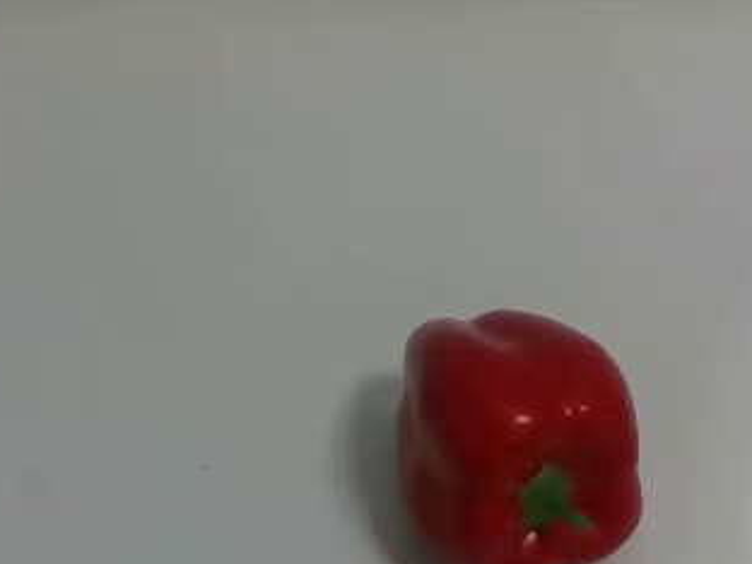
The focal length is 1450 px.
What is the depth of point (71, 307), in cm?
52.7
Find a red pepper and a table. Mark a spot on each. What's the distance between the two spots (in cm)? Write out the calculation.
Red pepper: pixel (521, 449), depth ≈ 42.0 cm
Table: pixel (100, 362), depth ≈ 51.0 cm
Gap across the image ≈ 14.3 cm
Depth gap = 51.0 - 42.0 = 9.0 cm
Total distance = √(gap across the image² + depth gap²) = √(14.3² + 9.0²) = 16.9 cm
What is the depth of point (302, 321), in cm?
52.5
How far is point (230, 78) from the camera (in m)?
0.611
